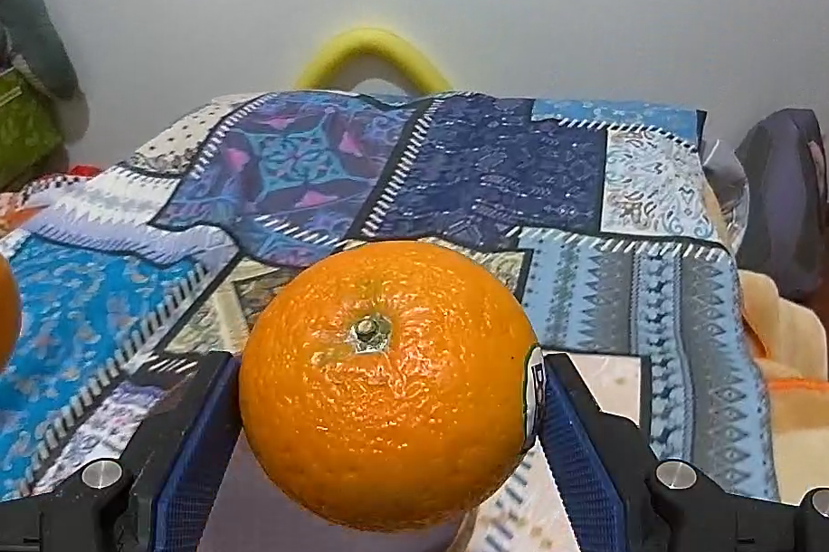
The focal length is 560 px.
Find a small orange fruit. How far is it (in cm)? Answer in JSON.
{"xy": [392, 369], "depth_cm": 9.5}
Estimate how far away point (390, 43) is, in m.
1.286
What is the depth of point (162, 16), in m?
1.349
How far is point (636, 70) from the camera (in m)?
1.235
